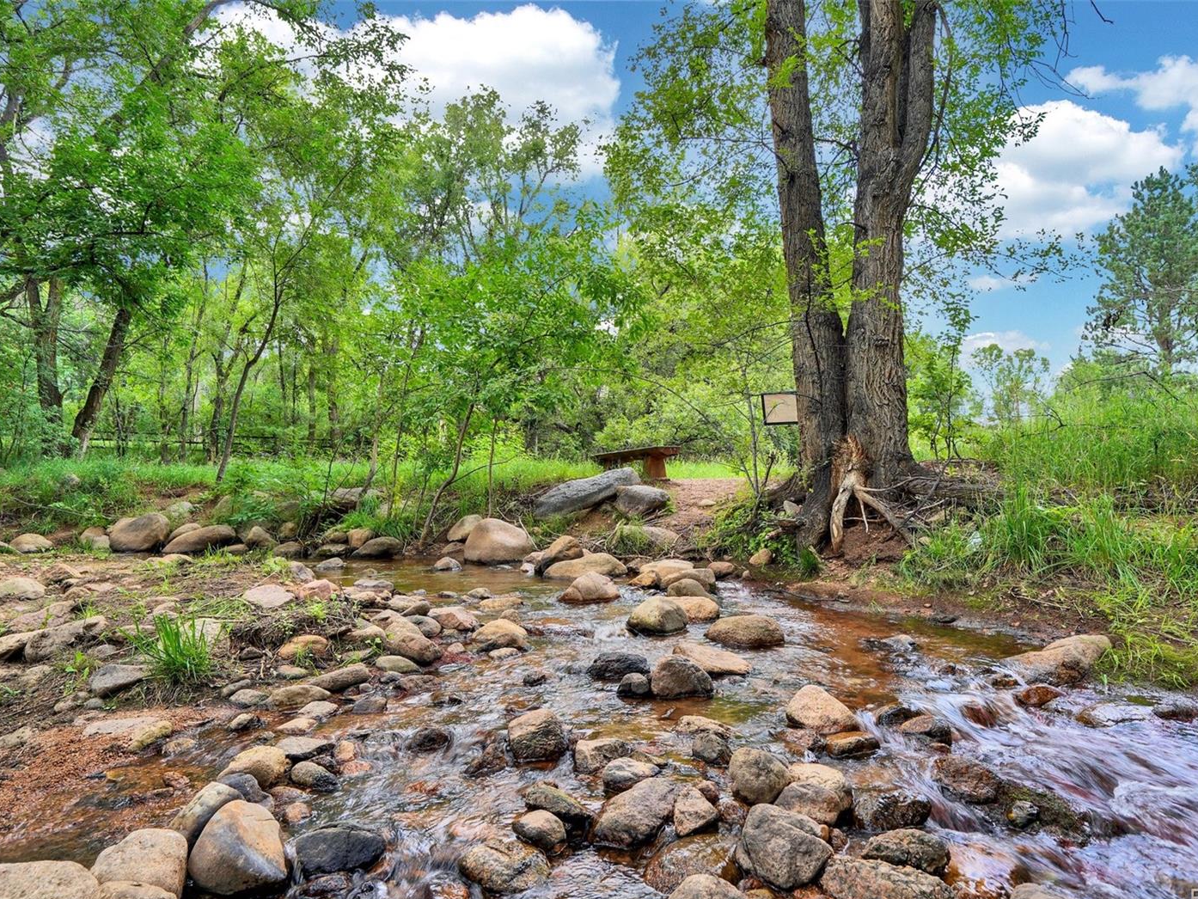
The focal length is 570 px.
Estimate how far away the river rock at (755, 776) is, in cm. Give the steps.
Edge pixels: (728, 774), (790, 774)
Real size: about 23.8 cm
Apparent size = 790 - 728 = 62 px
Depth = focal length * real size / apparent size = 570 * 23.8 / 62 = 218.8 cm
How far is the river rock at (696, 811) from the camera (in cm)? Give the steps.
Edge pixels: (688, 785), (688, 835)
Real size: about 17.9 cm
Apparent size = 835 - 785 = 50 px
Depth = focal length * real size / apparent size = 570 * 17.9 / 50 = 204.1 cm
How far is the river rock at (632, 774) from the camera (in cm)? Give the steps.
Edge pixels: (604, 789), (656, 765)
Real size: about 23.3 cm
Apparent size = sqrt((656 - 604)^2 + (789 - 765)^2) = 57 px
Depth = focal length * real size / apparent size = 570 * 23.3 / 57 = 233.0 cm
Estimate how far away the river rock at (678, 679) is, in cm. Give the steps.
Edge pixels: (650, 679), (712, 680)
Real size: about 35.4 cm
Apparent size = sqrt((712 - 650)^2 + (680 - 679)^2) = 62 px
Depth = focal length * real size / apparent size = 570 * 35.4 / 62 = 325.5 cm
